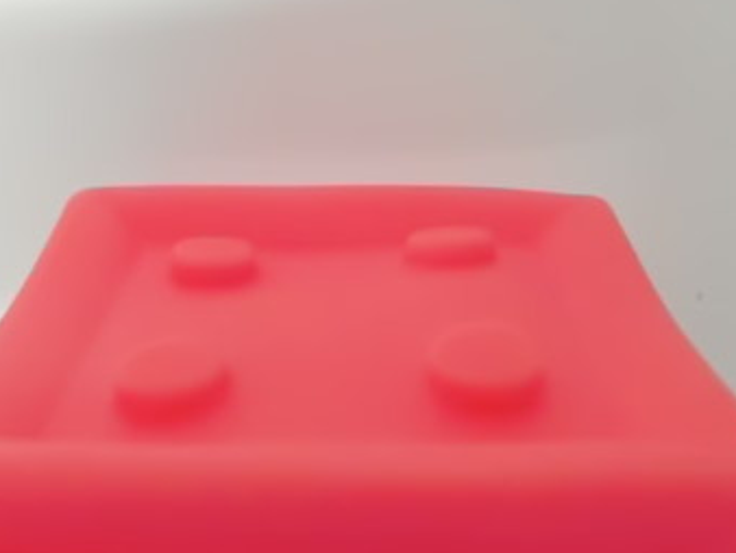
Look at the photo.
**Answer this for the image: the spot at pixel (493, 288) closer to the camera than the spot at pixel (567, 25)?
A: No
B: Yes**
B

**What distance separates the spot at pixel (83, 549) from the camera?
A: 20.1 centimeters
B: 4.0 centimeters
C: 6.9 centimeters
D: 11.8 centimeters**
C

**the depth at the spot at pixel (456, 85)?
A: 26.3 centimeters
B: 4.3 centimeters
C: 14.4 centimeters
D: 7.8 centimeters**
C

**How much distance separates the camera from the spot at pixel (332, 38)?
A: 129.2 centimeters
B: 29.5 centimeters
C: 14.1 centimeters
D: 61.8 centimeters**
C

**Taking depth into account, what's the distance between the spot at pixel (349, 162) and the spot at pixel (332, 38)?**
1.7 centimeters

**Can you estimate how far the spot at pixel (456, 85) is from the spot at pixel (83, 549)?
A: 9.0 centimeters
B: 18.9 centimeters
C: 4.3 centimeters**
A

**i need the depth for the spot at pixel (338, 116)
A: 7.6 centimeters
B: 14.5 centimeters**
B

